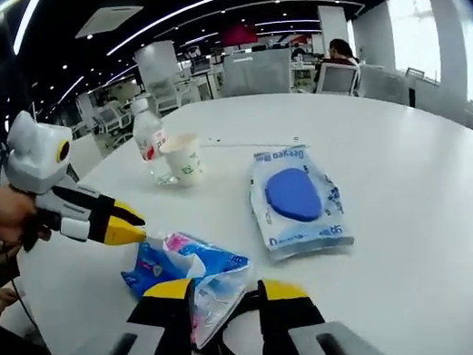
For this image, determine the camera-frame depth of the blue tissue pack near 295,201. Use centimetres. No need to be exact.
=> 26 cm
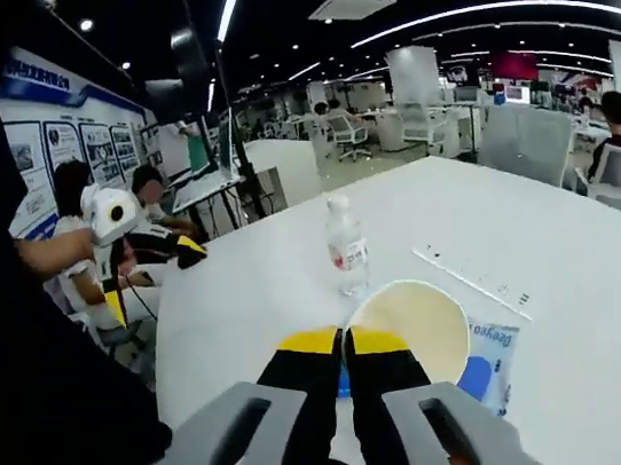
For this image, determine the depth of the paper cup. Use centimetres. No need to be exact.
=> 12 cm
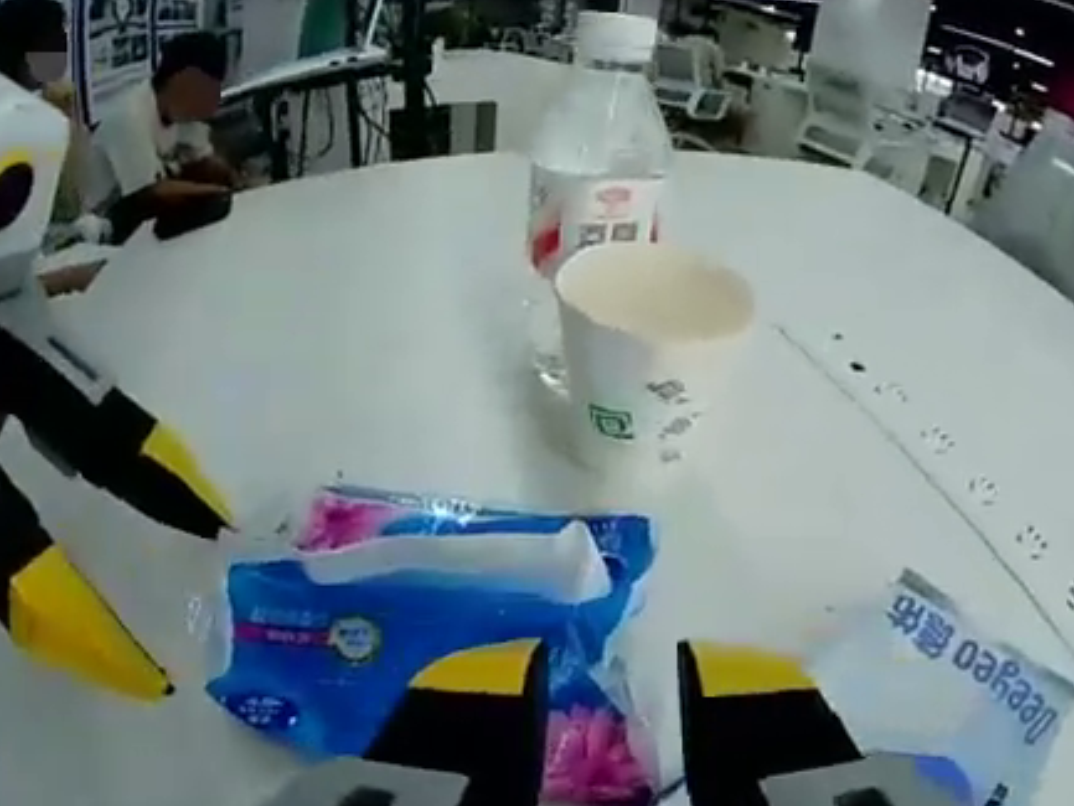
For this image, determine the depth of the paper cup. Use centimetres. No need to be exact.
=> 19 cm
